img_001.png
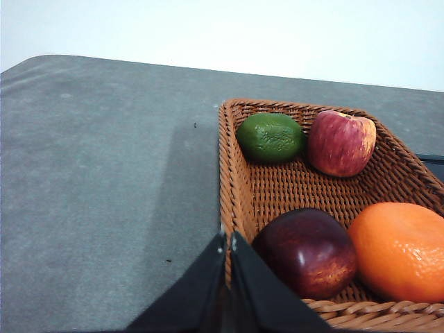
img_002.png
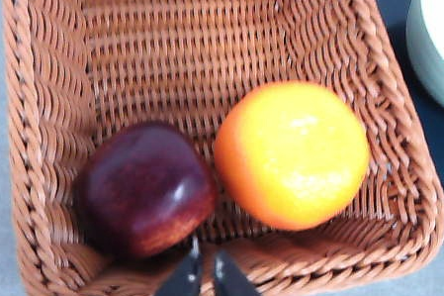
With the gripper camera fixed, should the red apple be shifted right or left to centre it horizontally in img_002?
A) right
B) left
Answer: A)
